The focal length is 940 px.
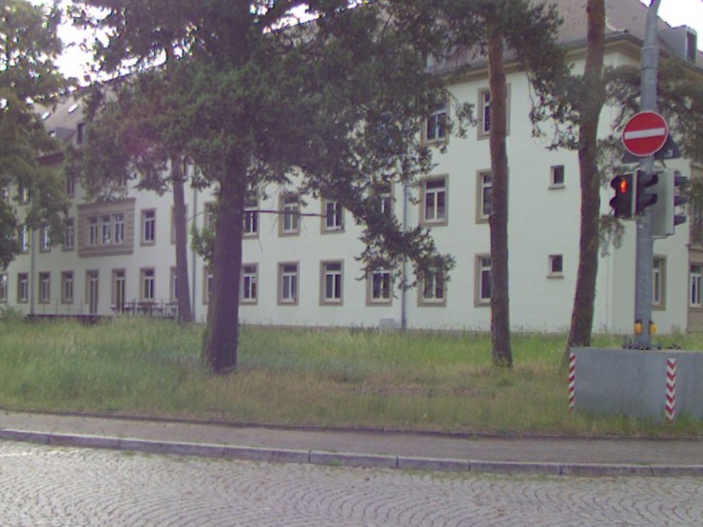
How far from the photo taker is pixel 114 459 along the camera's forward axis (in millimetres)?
9264

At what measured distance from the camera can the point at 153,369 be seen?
16.0 m

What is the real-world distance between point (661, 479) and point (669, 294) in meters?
34.4

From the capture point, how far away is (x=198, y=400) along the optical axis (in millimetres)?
13246

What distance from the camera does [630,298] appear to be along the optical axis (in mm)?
39519

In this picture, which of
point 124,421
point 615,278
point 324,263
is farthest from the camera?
point 324,263

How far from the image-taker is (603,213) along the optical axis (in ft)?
55.6

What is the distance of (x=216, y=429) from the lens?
38.1 feet

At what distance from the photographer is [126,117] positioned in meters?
11.3

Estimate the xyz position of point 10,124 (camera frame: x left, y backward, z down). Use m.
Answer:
(20.61, -55.24, -8.23)

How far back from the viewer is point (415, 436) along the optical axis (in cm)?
1178

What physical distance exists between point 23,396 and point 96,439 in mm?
3529

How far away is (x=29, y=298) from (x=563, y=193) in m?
40.3

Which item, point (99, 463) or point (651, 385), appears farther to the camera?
point (651, 385)

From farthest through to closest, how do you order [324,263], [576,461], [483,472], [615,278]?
[324,263] → [615,278] → [576,461] → [483,472]

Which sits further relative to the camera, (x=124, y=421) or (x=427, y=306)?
(x=427, y=306)

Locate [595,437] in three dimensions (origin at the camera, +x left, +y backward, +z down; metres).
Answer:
(-2.93, -12.24, 2.07)

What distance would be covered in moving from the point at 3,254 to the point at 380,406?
1969 inches

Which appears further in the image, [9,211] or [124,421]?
[9,211]

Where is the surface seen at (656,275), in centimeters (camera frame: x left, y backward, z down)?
(-1228, -4185, 55)

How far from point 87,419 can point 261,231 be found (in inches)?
1531

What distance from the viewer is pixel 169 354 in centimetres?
1887

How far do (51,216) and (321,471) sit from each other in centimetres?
4888
